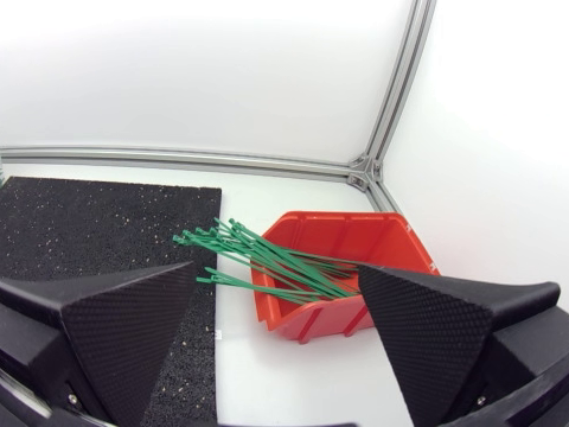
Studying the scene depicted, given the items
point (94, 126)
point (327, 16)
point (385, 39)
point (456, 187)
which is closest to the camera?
point (456, 187)

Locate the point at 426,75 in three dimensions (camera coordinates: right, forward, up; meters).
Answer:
(0.304, 0.462, 0.290)

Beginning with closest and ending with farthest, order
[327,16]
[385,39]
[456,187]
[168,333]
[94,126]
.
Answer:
[168,333] → [456,187] → [327,16] → [385,39] → [94,126]

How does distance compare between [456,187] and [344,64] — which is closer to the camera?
[456,187]

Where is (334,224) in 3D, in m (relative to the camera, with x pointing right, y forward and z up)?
(0.073, 0.386, -0.017)

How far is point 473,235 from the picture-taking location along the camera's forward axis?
36.4cm

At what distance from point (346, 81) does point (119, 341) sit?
24.71 inches

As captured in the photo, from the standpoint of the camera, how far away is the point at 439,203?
45.3cm

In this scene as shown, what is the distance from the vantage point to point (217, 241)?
34.8 centimetres

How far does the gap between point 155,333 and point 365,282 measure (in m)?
0.086

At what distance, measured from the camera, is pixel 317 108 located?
593 millimetres

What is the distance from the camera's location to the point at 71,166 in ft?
1.713

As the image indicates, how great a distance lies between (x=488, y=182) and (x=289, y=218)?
321 millimetres

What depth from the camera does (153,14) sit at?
39.3cm

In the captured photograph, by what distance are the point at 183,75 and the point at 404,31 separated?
1.674 feet

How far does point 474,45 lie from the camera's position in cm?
31.5

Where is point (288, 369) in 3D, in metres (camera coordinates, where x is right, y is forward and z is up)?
(0.006, 0.314, -0.207)

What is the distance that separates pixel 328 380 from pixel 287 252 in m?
0.194

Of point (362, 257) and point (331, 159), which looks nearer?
point (362, 257)

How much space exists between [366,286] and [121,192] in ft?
1.731

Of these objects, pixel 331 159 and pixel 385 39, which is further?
pixel 331 159

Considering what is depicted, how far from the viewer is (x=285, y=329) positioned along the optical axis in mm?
305

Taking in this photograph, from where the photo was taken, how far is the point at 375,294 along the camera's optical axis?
0.330 ft
